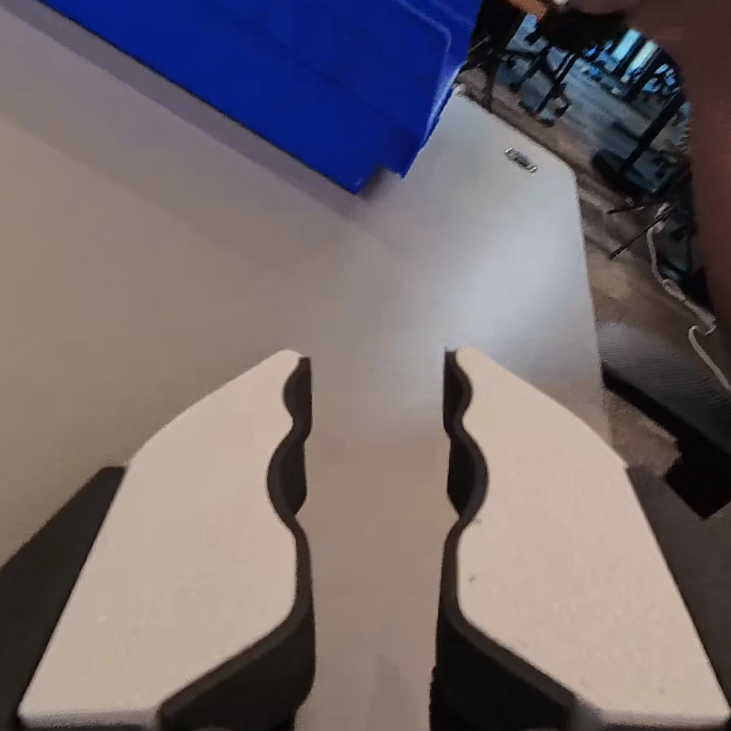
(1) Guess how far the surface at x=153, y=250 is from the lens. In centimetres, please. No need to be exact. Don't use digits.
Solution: Twenty-six centimetres
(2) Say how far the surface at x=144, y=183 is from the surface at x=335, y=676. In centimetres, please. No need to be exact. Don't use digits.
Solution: Twenty-three centimetres
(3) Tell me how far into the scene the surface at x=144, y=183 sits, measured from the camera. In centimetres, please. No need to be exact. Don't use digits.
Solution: Thirty centimetres
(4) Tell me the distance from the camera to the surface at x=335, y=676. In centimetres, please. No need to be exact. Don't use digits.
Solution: Seventeen centimetres
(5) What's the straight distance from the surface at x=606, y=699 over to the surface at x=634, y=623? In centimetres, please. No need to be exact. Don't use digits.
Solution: One centimetre
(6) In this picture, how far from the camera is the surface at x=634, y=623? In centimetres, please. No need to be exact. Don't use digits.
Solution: Seven centimetres
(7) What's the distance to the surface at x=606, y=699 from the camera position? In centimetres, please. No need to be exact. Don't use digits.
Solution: Six centimetres
